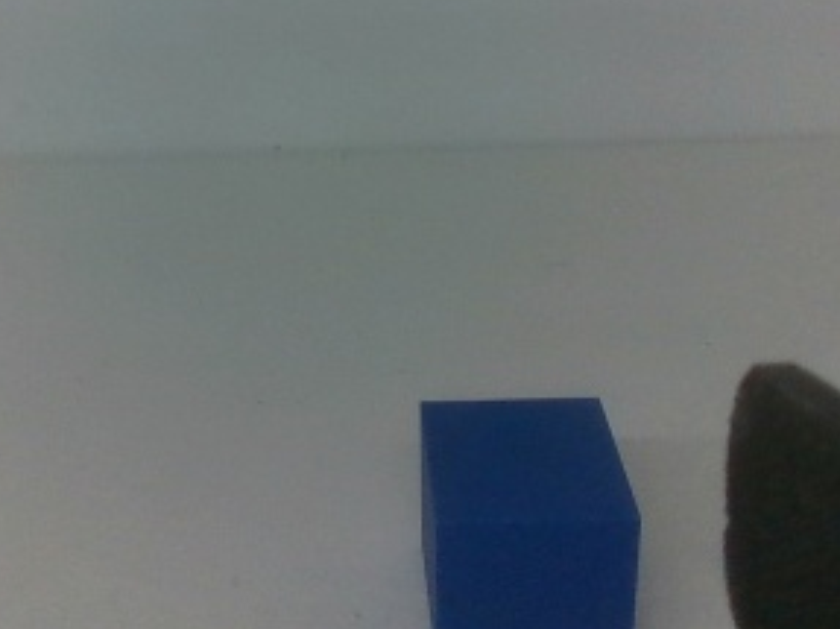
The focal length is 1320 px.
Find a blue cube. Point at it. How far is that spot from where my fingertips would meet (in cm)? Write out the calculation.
Where the fingertips would meet: pixel (324, 480), depth ~ 11.9 cm
Blue cube: pixel (528, 522), depth ~ 31.6 cm
Forward = object depth - fingertip depth = 31.6 - 11.9 = 19.7 cm
Right of the fingertips ~ 5.5 cm
Down from the fingertips ~ 6.1 cm
Total distance = sqrt(forward**2 + right**2 + down**2) = sqrt(19.7**2 + 5.5**2 + 6.1**2) = 21.3 cm
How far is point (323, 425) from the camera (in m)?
0.446
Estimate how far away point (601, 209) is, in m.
0.577
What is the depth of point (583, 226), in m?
0.564
